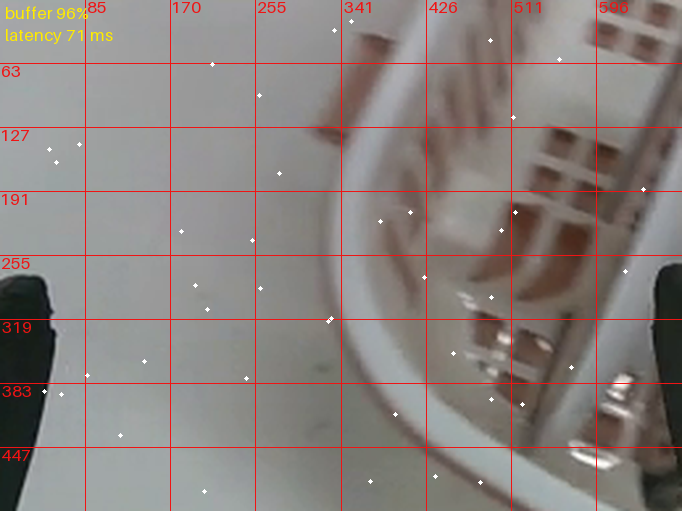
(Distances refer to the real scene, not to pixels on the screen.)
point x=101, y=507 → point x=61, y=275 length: 115 mm.
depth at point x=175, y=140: 544 mm.
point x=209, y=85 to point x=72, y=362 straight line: 157 mm.
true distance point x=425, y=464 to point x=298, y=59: 219 mm.
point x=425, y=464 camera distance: 482 mm.
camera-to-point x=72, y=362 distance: 516 mm.
